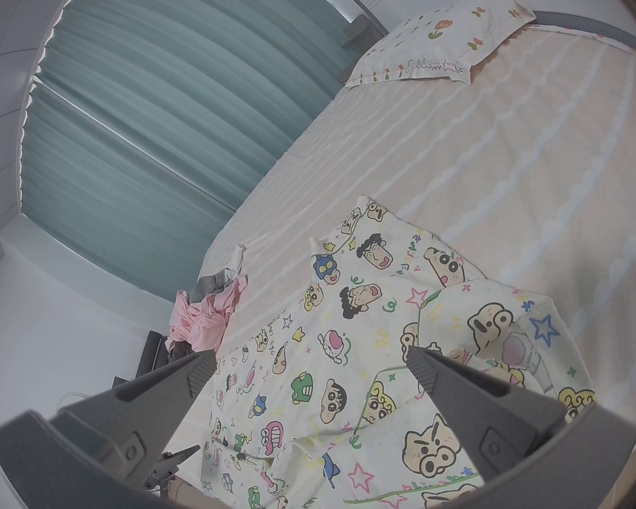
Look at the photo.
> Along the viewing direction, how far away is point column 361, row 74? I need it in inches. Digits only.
26.1
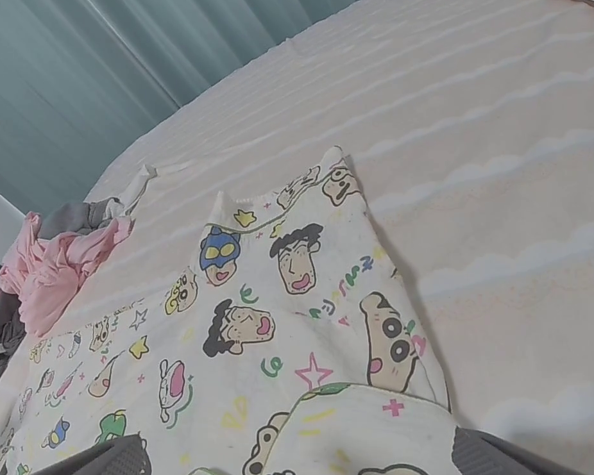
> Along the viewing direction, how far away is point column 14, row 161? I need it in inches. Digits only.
71.0
